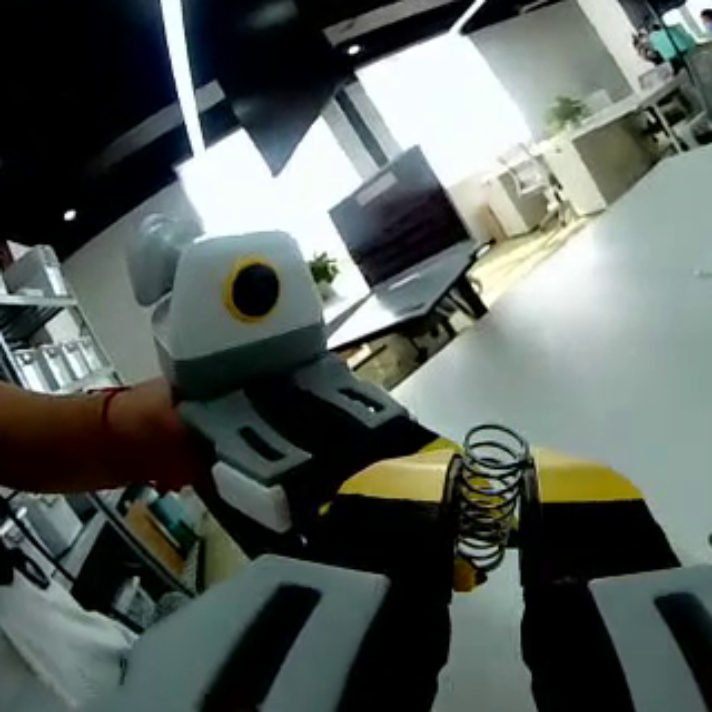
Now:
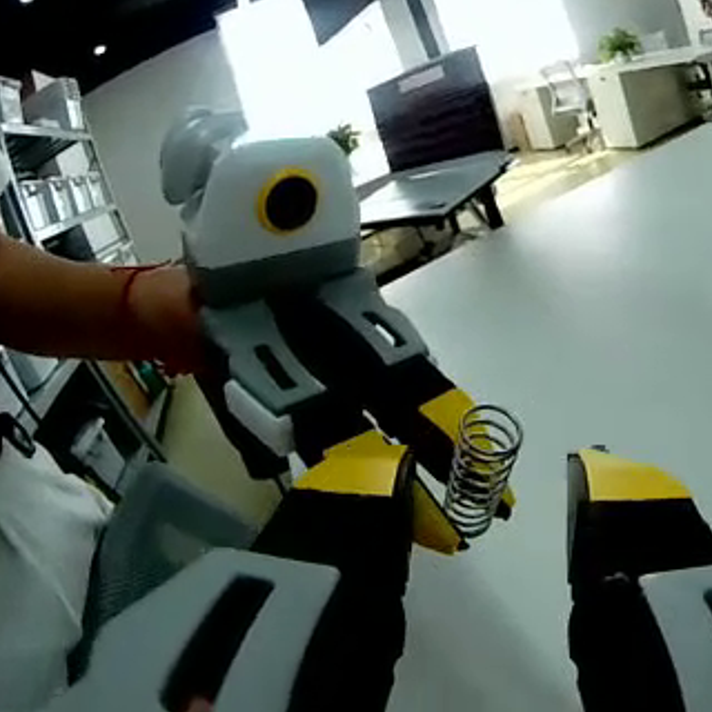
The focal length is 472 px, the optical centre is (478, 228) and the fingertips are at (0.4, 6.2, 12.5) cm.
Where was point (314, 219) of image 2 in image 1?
[279, 303]
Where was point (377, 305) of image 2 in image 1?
[351, 382]
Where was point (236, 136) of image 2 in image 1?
[196, 236]
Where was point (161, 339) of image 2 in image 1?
[146, 446]
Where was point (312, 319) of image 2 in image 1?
[291, 401]
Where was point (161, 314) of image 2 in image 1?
[142, 421]
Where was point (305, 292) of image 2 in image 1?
[282, 379]
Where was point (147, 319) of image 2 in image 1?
[129, 428]
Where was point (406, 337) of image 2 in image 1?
[383, 403]
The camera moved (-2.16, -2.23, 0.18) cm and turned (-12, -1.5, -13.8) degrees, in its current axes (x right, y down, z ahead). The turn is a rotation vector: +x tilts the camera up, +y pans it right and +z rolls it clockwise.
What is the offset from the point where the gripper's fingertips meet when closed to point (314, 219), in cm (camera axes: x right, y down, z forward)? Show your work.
Same point in image 1: (279, 303)
Lens distortion: large, but it mostly cancels out here
Corrected for the turn = (279, 303) rotated by (12, 1.5, 13.8) degrees = (293, 157)
Shift in y = 157 - 219 = -62 px
Pixels from centre = 157 - 228 = -71 px
Depth = (focal length * move down - pixels from centre * move ahead) / shift = (472 * (-2.23) - (-71) * 0.18) / (-62) = (-1052.56 - (-12.78)) / (-62) = -1039.78 / (-62) = 16.8 cm
Right of the camera ~ -6.1 cm
Down from the camera ~ -0.4 cm
From the fingertips = (right, down, depth) - fingertips = (-6.1, -0.4, 16.8) - (0.4, 6.2, 12.5) = (-6.5, -6.6, 4.3) cm
Would closing now pinch that exact spot? no
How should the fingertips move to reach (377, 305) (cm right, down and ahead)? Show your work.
Same point in image 1: (351, 382)
Lens distortion: too large to triangulate
Depth by eye ~ 19.3 cm
Right of the camera ~ -4.3 cm
Down from the camera ~ 3.2 cm
From the fingertips = (right, down, depth) - fingertips = (-4.3, 3.2, 19.3) - (0.4, 6.2, 12.5) = (-4.7, -3.0, 6.8) cm
Would closing now pinch that exact spot? no
